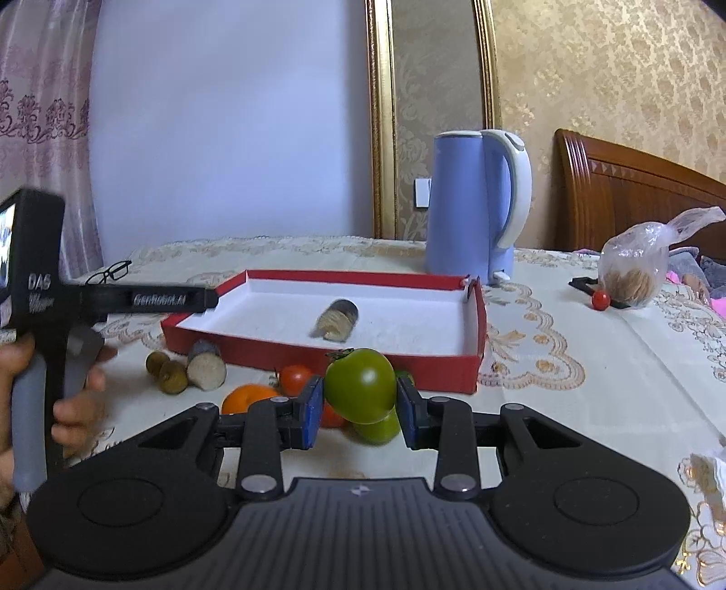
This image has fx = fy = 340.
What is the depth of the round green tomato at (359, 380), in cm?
14.1
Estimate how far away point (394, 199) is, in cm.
99.7
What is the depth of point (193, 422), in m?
0.080
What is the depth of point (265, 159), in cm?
106.6
